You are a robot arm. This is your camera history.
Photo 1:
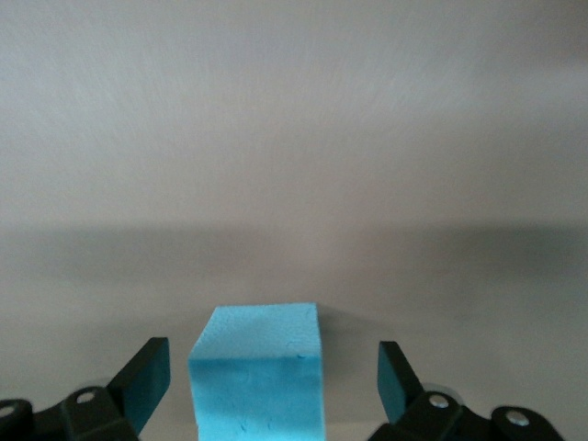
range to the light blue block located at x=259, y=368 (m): 0.149
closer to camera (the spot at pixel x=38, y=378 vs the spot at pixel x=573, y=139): spot at pixel x=573, y=139
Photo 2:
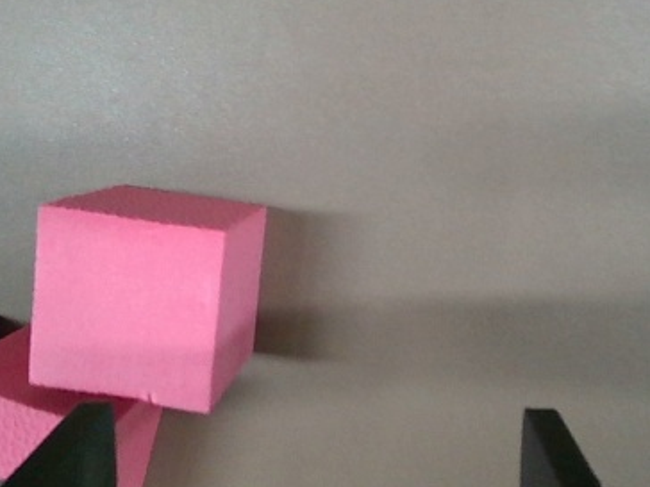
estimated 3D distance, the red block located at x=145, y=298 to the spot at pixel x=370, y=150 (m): 0.098
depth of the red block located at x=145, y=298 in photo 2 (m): 0.220
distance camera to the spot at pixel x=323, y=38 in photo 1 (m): 0.181
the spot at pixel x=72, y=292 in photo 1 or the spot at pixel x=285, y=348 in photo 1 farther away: spot at pixel x=72, y=292 in photo 1
